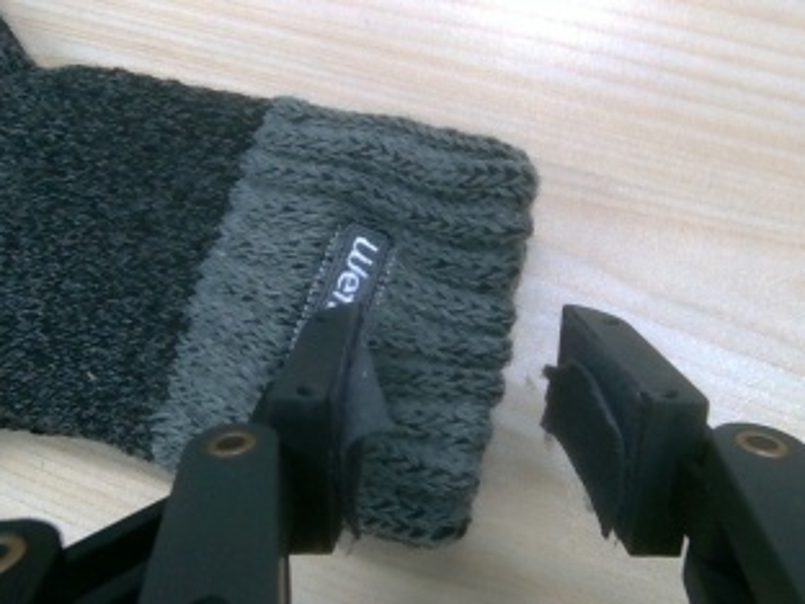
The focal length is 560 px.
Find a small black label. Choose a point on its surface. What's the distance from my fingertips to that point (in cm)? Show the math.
Where the fingertips would meet: pixel (453, 342), depth ≈ 11.2 cm
Small black label: pixel (352, 277), depth ≈ 12.6 cm
Ahead = object depth - fingertip depth = 12.6 - 11.2 = 1.4 cm
Right of the fingertips ≈ -2.2 cm
Down from the fingertips ≈ -1.4 cm
Total distance = sqrt(ahead^2 + right^2 + down^2) = sqrt(1.4^2 + (-2.2)^2 + (-1.4)^2) = 3.0 cm
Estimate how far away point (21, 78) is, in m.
0.160
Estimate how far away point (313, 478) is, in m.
0.073
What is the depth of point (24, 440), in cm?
15.2
